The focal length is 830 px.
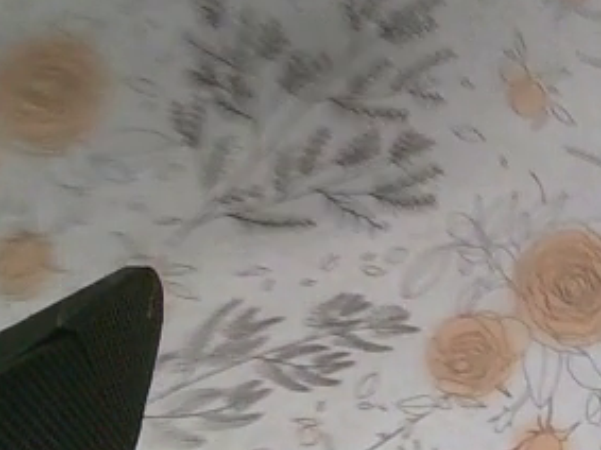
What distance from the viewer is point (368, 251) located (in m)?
0.256

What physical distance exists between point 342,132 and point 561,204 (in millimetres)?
74

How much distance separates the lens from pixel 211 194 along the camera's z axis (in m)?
0.256

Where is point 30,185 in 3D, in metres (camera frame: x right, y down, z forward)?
(-0.079, -0.012, 0.256)

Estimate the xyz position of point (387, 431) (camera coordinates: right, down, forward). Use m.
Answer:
(0.027, 0.064, 0.257)

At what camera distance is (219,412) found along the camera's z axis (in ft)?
0.840

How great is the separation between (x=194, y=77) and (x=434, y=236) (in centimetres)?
8.9

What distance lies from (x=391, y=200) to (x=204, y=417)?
0.086 m

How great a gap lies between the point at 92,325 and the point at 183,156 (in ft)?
0.450

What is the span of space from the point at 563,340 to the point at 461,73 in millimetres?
91

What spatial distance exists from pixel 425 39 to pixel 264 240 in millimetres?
82

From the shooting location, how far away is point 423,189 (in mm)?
257

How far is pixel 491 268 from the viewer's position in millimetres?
257

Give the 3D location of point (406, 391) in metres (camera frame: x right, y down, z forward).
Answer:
(0.033, 0.051, 0.255)

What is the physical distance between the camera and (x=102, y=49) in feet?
0.849

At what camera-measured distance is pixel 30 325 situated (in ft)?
0.388

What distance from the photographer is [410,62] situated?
259mm

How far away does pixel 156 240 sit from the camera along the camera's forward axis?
25.5cm
